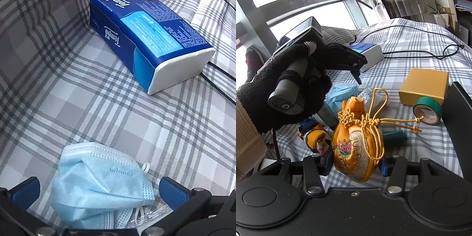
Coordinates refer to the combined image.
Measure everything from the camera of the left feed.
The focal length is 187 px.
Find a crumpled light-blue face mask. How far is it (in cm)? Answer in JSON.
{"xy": [99, 188], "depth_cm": 14.5}
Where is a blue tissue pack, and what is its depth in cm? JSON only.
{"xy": [146, 38], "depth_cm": 17.8}
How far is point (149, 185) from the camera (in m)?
0.154
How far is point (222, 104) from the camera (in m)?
0.219
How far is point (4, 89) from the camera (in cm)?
17.6
